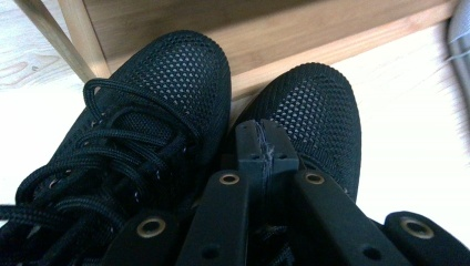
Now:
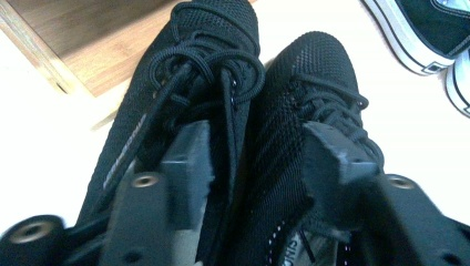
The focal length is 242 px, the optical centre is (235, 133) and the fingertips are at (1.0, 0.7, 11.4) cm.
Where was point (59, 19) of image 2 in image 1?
[119, 19]
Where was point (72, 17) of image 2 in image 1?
[133, 19]
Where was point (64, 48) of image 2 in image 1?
[115, 50]
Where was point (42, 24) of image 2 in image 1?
[103, 21]
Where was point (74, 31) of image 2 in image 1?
[129, 35]
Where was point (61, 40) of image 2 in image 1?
[114, 41]
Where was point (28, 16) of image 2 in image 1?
[93, 10]
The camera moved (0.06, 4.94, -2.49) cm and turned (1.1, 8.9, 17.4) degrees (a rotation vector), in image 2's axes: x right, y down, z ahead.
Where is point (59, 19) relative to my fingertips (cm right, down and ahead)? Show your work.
Same point in image 1: (119, 19)
Lens distortion: small
With the camera's turn undone = (119, 19) rotated by (-1.1, -8.9, -17.4) degrees = (38, 63)
Disparity in y = 63 - 19 = 44 px
Pixels from centre = 63 - 133 = -70 px
Depth = (focal length * move down - pixels from centre * move ahead) / disparity = (242 * 4.94 - (-70) * (-2.49)) / 44 = (1195.48 - 174.3) / 44 = 1021.18 / 44 = 23.2 cm
Right of the camera: about -17.1 cm
Down from the camera: about -11.1 cm
From the fingertips = (right, down, depth) - fingertips = (-17.1, -11.1, 23.2) - (1.0, 0.7, 11.4) = (-18.1, -11.8, 11.8) cm
Is that point where the fingertips would close? no
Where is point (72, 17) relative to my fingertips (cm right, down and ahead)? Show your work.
Same point in image 1: (133, 19)
Lens distortion: small
With the camera's turn undone = (133, 19) rotated by (-1.1, -8.9, -17.4) degrees = (54, 59)
Disparity in y = 59 - 17 = 42 px
Pixels from centre = 59 - 133 = -74 px
Depth = (focal length * move down - pixels from centre * move ahead) / disparity = (242 * 4.94 - (-74) * (-2.49)) / 42 = (1195.48 - 184.26) / 42 = 1011.22 / 42 = 24.1 cm
Right of the camera: about -16.5 cm
Down from the camera: about -11.7 cm
From the fingertips = (right, down, depth) - fingertips = (-16.5, -11.7, 24.1) - (1.0, 0.7, 11.4) = (-17.5, -12.4, 12.7) cm
Is that point where the fingertips would close? no
